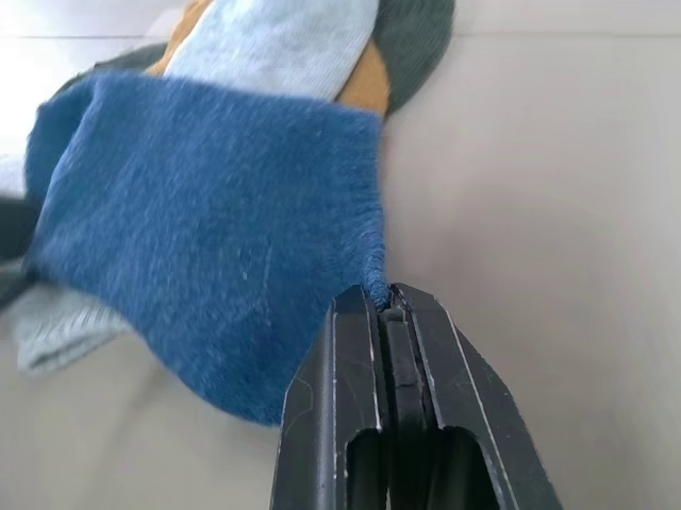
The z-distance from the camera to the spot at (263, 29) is 15.1 cm.
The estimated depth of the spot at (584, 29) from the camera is 15.1 cm.
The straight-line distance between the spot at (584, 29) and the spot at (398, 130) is 7.7 cm.
